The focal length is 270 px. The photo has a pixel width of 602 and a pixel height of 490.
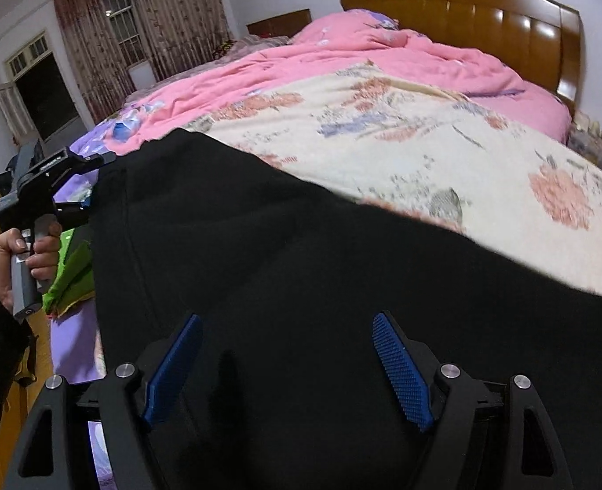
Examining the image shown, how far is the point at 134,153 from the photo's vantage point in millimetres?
302

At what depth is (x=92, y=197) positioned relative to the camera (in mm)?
261

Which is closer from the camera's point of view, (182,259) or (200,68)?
(182,259)

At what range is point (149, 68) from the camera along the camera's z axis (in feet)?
9.123

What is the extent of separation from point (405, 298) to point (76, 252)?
1.391 ft

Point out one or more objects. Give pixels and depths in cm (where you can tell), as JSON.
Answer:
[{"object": "wooden headboard", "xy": [483, 12]}, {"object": "cream floral bedspread", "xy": [439, 140], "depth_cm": 27.1}, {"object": "black pants", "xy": [330, 263], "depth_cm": 17.4}, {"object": "pink quilt", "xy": [330, 57]}]

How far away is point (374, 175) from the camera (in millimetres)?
242

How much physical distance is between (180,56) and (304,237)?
4206mm

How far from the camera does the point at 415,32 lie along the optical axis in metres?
1.026

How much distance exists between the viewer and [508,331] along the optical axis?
114mm

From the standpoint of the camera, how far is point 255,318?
0.154 metres

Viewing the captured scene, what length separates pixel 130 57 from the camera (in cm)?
251.4

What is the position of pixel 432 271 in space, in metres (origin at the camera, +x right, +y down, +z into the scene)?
(0.081, 0.016, 0.153)

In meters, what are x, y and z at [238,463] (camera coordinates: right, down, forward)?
(-0.028, 0.104, 0.096)

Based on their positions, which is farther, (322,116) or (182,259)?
(322,116)

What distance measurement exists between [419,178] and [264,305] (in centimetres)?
17.8

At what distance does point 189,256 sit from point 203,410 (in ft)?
0.374

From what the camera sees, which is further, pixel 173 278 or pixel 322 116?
pixel 322 116
